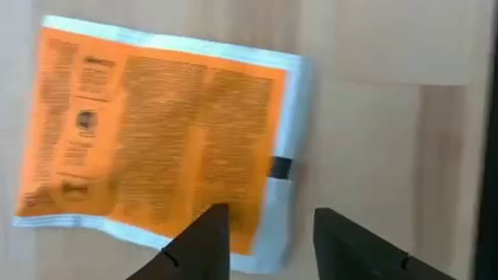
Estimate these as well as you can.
Depth estimate for the orange-and-white tea sachet located at (156, 142), please. [meters] Use a full sentence. Seen from the camera, the orange-and-white tea sachet located at (156, 142) lies at a depth of 0.114 m.
What's the range from the camera to the spot at pixel (303, 0)? [meters] Use a full sentence. The depth at the spot at pixel (303, 0) is 0.119 m.
From the camera, how far is the spot at pixel (477, 38)? [meters] Use a full sentence. The spot at pixel (477, 38) sits 0.125 m from the camera.
